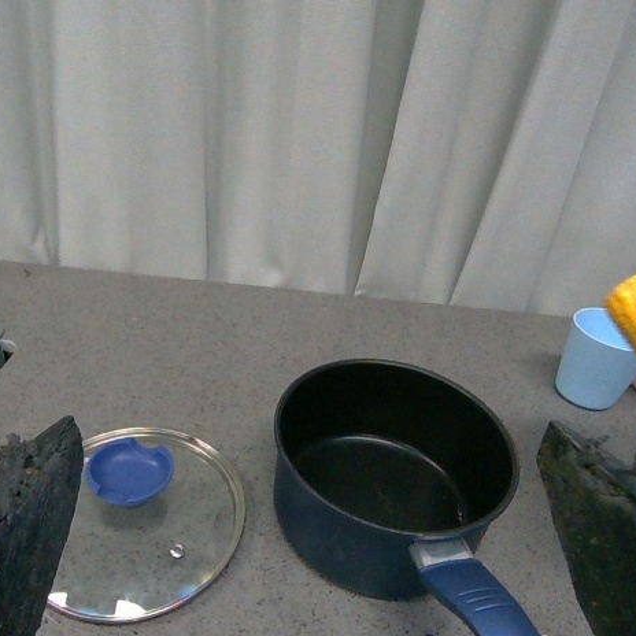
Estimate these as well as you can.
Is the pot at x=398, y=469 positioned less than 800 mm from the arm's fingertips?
yes
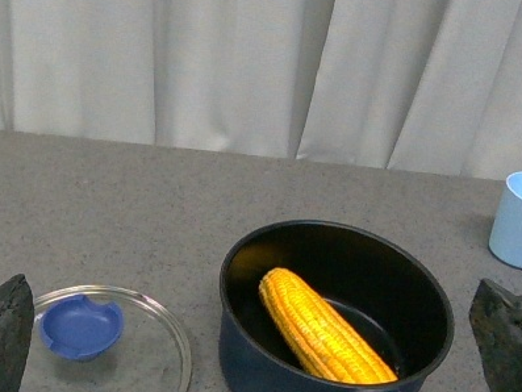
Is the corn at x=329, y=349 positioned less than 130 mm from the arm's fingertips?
no
